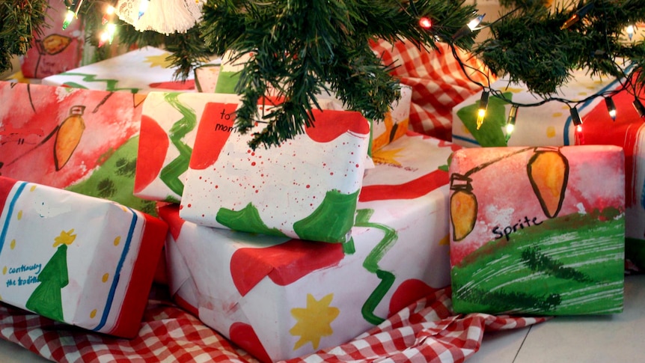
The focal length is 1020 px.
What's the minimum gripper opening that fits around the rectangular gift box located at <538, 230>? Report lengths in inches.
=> around 8.3 in
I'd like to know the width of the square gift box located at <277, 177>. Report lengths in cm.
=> around 20.9 cm
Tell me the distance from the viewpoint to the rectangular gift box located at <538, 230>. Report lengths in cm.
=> around 125.0 cm
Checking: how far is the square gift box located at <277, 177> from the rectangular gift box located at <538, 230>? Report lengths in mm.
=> around 327 mm
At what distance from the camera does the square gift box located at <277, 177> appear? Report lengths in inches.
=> around 47.6 in
